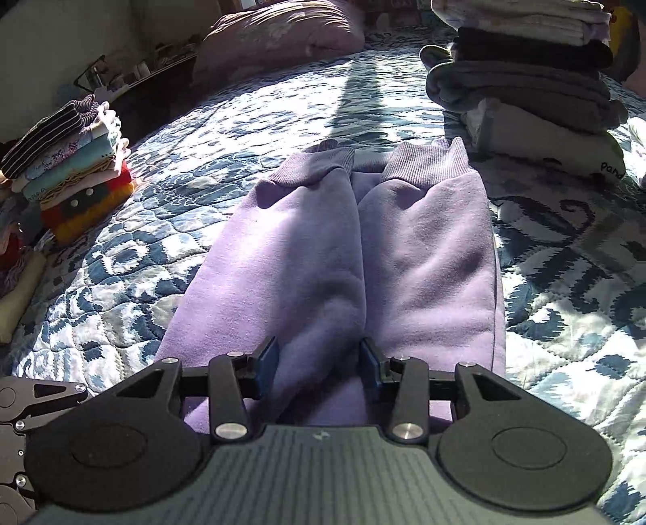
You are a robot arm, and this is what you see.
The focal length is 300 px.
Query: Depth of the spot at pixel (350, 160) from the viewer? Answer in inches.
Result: Approximately 10.1 inches
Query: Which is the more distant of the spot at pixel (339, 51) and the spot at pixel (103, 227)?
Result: The spot at pixel (339, 51)
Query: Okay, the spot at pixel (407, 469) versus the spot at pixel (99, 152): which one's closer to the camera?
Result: The spot at pixel (407, 469)
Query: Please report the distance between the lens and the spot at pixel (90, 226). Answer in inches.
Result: Approximately 16.0 inches
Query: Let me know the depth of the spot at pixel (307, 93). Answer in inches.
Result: Approximately 23.3 inches
